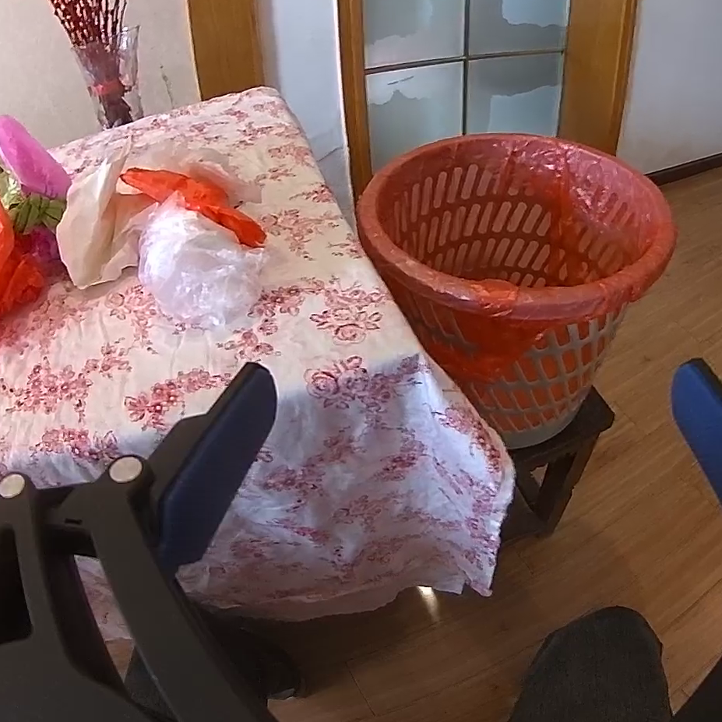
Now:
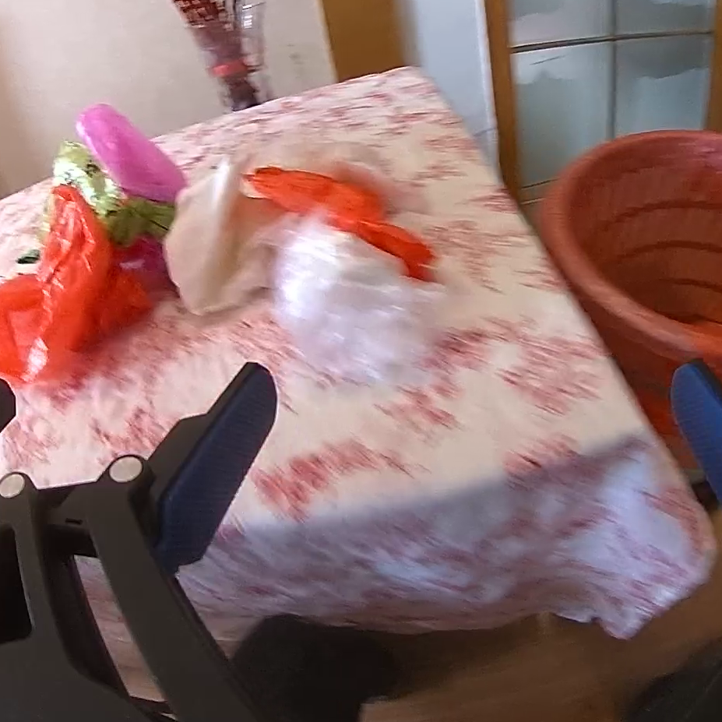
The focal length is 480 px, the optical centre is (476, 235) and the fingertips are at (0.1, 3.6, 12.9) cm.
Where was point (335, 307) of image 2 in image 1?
[185, 267]
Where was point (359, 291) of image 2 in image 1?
[203, 255]
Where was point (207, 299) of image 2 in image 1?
[90, 276]
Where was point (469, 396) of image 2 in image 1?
[285, 332]
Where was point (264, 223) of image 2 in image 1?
[134, 213]
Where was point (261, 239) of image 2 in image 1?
[131, 225]
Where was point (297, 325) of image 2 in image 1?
[156, 282]
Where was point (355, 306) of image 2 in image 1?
[200, 266]
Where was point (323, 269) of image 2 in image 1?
[177, 239]
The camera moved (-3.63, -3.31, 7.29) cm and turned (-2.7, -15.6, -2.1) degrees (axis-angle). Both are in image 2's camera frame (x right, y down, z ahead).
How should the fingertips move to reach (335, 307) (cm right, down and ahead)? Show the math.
Match in image 1: (185, 267)
Lens distortion: noticeable, but triangulation still works here
Corrected for the turn = (185, 267) rotated by (2.7, 15.6, 2.1) degrees = (342, 235)
Parallax in y = 235 - 307 = -72 px
Pixels from centre = 235 - 235 = 0 px
Depth = (focal length * move down - pixels from centre * move ahead) / parallax = (480 * (-3.31) - 0 * 7.29) / (-72) = (-1588.8 - 0) / (-72) = -1588.8 / (-72) = 22.1 cm
Right of the camera ~ -6.8 cm
Down from the camera ~ 3.5 cm
Offset = (right, down, depth) - fingertips = (-6.8, 3.5, 22.1) - (0.1, 3.6, 12.9) = (-6.9, -0.1, 9.2) cm
Between the fingers? no
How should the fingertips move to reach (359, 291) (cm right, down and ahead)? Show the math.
Match in image 1: (203, 255)
Lens distortion: noticeable, but triangulation still works here
Corrected for the turn = (203, 255) rotated by (2.7, 15.6, 2.1) degrees = (356, 225)
Parallax in y = 225 - 291 = -66 px
Pixels from centre = 225 - 235 = -10 px
Depth = (focal length * move down - pixels from centre * move ahead) / parallax = (480 * (-3.31) - (-10) * 7.29) / (-66) = (-1588.8 - (-72.9)) / (-66) = -1515.9 / (-66) = 23.0 cm
Right of the camera ~ -5.8 cm
Down from the camera ~ 2.8 cm
Offset = (right, down, depth) - fingertips = (-5.8, 2.8, 23.0) - (0.1, 3.6, 12.9) = (-5.9, -0.8, 10.1) cm
Between the fingers? no
